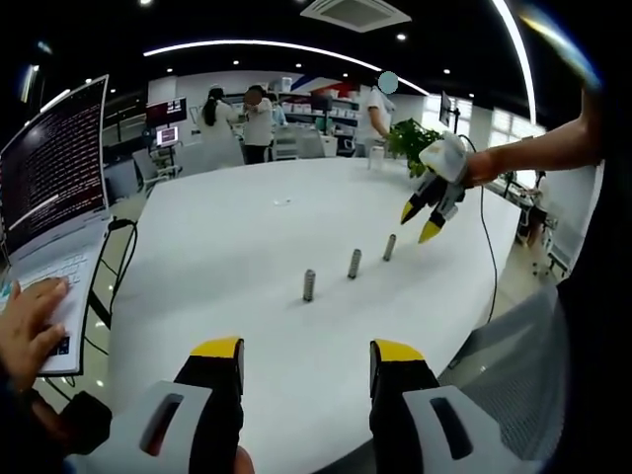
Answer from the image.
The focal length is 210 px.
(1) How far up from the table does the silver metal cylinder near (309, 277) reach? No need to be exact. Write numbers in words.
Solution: Six centimetres
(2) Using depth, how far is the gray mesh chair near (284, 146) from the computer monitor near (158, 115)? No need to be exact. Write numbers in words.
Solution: Two hundred ten centimetres
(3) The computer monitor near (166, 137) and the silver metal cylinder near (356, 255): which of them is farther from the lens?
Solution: The computer monitor
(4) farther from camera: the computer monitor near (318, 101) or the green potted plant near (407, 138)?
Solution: The computer monitor
